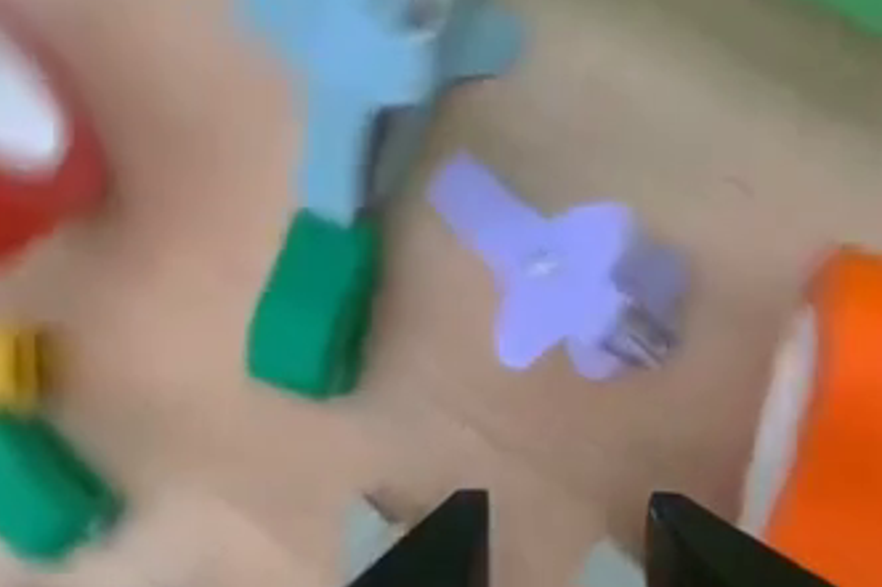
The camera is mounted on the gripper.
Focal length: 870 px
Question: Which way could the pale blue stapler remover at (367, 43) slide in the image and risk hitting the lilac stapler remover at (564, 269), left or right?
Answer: Right.

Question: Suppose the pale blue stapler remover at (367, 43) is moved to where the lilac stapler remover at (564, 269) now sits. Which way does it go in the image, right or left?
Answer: Right.

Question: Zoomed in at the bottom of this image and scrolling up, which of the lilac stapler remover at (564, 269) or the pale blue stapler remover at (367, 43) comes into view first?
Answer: The lilac stapler remover.

